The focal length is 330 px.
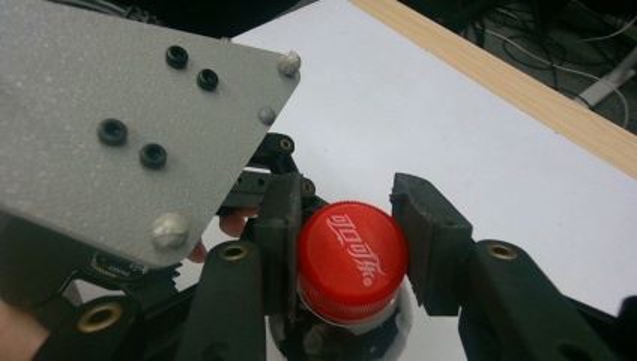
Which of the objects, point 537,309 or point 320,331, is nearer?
point 537,309

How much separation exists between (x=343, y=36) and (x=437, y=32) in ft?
0.525

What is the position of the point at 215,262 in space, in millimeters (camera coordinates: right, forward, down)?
(-25, 80, 20)

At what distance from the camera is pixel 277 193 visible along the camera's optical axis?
0.347 feet

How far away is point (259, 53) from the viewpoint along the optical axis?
0.068 meters

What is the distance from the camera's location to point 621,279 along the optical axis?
28.8 centimetres

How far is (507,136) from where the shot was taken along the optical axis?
37.9 cm

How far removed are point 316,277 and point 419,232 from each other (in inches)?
1.28

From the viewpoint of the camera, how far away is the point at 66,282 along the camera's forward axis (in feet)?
0.236

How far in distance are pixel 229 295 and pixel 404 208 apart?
6.2cm

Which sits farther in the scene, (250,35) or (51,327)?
(250,35)

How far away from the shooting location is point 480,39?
1.566 metres

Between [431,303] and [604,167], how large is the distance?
387mm

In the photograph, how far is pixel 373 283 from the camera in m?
0.088

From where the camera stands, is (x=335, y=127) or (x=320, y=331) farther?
(x=335, y=127)

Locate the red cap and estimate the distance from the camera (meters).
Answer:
(353,260), 0.090 meters

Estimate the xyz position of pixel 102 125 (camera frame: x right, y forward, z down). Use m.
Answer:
(-0.030, 0.046, -0.008)

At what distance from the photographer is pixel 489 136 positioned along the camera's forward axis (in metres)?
0.379
